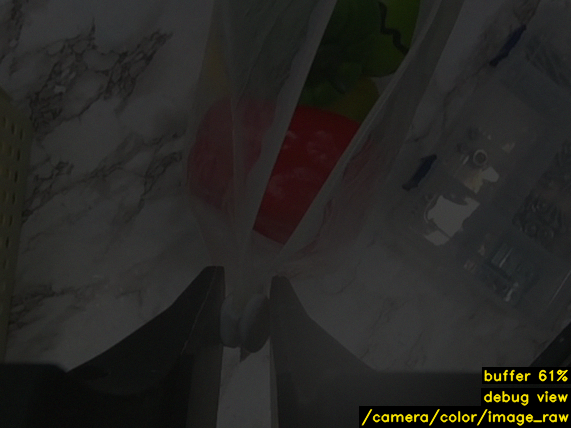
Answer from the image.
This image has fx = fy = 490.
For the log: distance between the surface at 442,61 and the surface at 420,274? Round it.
distance from the surface at 442,61 to the surface at 420,274 is roughly 17 cm

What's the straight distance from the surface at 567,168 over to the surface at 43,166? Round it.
The distance separating the surface at 567,168 and the surface at 43,166 is roughly 40 cm.

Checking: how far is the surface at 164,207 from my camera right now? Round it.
In this image, the depth of the surface at 164,207 is roughly 36 cm.

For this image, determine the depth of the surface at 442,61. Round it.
The distance from the camera to the surface at 442,61 comes out to 39 cm.

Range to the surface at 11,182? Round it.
From the viewpoint of this photo, the surface at 11,182 is 32 cm away.

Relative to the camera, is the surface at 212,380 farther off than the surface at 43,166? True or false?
false

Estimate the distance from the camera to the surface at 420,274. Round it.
The depth of the surface at 420,274 is 38 cm.

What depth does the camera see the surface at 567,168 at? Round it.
In camera coordinates, the surface at 567,168 has a depth of 40 cm.

